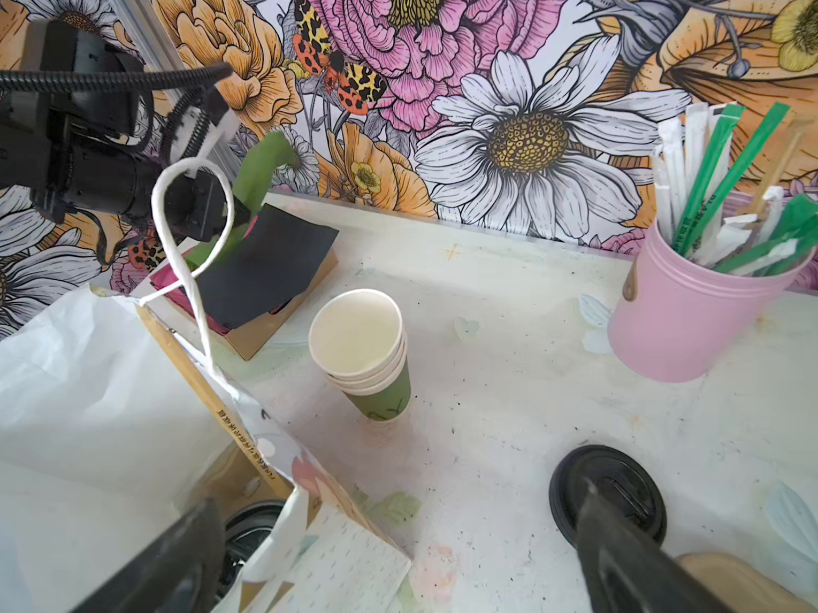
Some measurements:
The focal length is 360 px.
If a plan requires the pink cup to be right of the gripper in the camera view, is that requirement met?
yes
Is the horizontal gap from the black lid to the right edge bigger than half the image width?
no
